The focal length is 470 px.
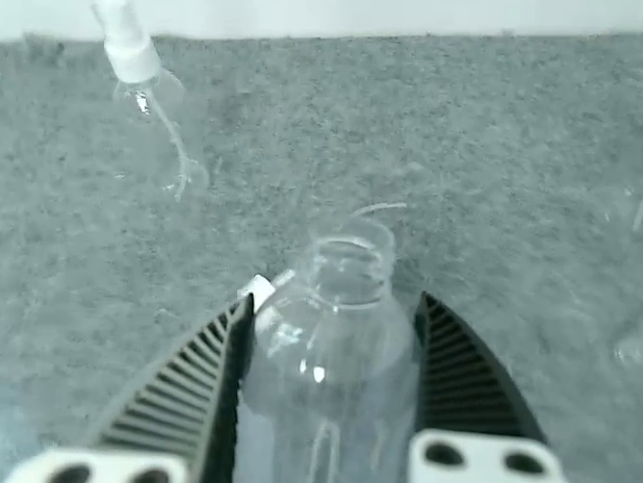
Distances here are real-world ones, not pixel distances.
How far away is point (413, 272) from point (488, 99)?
15.3 cm

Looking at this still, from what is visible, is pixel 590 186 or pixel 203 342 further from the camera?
pixel 590 186

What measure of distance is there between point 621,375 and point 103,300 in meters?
0.300

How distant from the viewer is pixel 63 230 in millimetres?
288

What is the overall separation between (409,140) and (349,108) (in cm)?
5.2

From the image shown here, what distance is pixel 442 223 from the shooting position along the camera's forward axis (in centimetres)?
30.2

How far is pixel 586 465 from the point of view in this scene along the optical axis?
0.842ft

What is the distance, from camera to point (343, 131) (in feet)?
1.116

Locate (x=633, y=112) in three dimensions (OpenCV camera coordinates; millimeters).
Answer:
(228, -94, 350)

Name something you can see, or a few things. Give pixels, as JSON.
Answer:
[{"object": "open-necked bottle", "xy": [336, 345]}]

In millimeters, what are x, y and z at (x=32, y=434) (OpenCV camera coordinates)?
(-149, 100, 242)

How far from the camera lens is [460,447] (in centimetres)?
7.4

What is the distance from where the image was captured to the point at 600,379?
10.77 inches

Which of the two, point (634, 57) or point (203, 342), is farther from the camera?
point (634, 57)

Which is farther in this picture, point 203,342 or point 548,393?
point 548,393

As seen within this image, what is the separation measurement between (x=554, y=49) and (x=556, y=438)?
0.280m

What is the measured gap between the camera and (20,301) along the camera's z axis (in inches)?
10.52

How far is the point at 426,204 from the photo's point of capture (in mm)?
308
